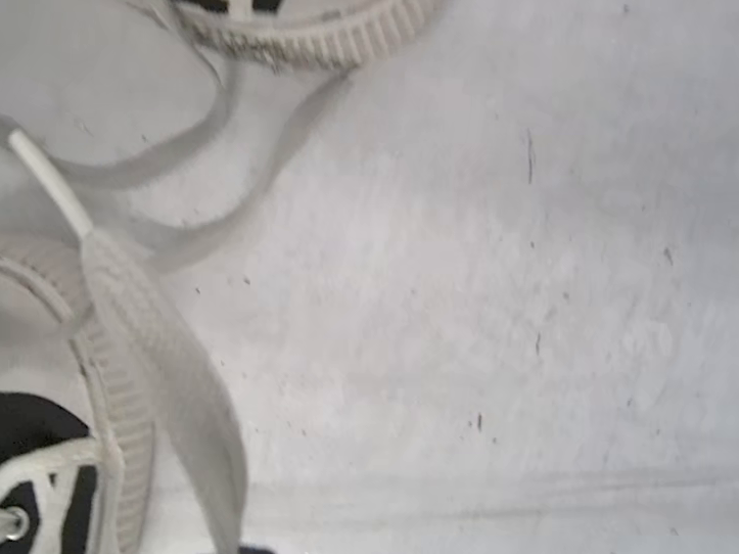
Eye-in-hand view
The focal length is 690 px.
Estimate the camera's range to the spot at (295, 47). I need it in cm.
22.4

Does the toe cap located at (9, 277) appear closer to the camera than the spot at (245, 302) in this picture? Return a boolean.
true

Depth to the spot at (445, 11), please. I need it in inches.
9.9

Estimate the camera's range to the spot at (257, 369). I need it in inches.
9.8

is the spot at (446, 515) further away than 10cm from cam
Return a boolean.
true

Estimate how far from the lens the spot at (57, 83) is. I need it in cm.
24.7

